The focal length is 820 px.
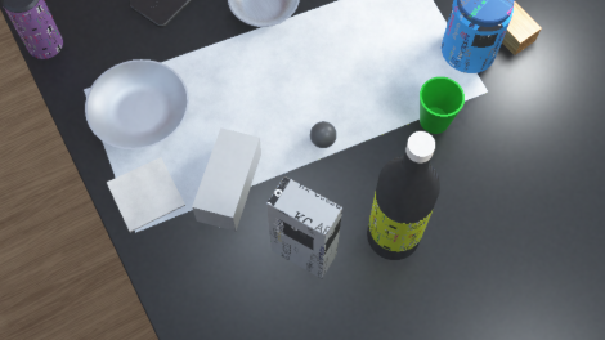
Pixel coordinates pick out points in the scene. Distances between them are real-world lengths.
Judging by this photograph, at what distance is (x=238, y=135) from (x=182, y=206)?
5.05 inches

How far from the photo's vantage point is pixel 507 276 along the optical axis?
3.734 ft

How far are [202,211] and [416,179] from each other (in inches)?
12.88

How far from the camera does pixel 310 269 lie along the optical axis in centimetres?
112.7

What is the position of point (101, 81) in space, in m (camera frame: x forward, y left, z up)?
(1.228, 0.297, 0.131)

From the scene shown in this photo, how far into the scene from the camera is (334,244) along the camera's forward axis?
3.521 feet

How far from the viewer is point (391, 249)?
3.625ft

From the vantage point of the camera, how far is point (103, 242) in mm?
1803

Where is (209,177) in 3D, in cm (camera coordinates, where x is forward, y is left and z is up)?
(113.5, 12.7, -0.9)

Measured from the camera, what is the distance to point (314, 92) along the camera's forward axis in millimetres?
1251

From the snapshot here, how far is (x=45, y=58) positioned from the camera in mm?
1268

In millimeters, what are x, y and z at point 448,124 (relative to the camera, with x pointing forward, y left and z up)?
(1194, -215, 67)

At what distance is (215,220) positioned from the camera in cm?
114.5

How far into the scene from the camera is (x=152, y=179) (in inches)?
46.83
